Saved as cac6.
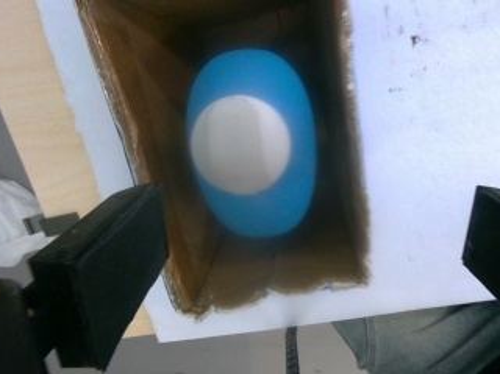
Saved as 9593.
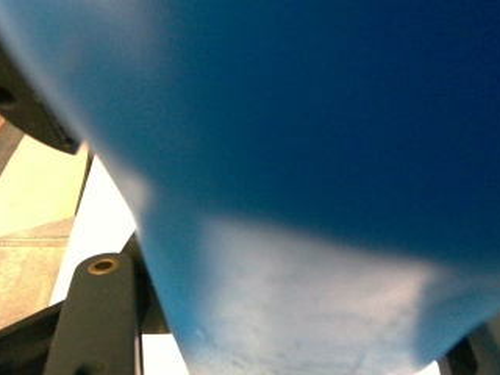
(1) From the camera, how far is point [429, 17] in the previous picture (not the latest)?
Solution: 256 mm.
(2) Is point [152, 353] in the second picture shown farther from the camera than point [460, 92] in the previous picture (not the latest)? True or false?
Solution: False.
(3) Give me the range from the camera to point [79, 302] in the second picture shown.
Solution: 65 mm.
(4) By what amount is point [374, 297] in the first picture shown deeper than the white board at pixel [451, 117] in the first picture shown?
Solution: 57 mm.
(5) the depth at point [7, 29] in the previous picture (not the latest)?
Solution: 328 mm.
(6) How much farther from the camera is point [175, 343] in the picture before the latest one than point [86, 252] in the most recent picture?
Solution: 979 mm.
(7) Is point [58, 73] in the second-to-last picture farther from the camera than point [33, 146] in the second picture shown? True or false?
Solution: False.
